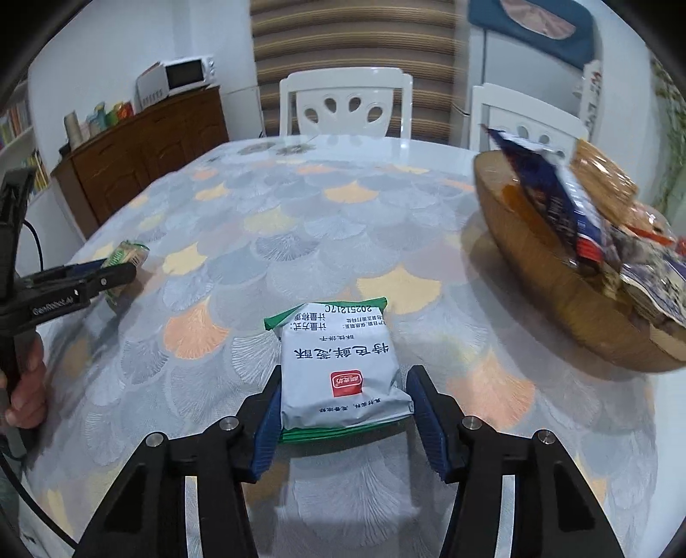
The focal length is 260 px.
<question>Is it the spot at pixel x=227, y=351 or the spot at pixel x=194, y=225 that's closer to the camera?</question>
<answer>spot at pixel x=227, y=351</answer>
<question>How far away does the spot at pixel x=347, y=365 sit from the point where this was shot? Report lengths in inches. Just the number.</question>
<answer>4.3</answer>
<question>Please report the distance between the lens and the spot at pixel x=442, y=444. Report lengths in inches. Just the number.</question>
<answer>2.7</answer>
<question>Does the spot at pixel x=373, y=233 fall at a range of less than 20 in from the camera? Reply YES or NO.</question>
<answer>YES</answer>
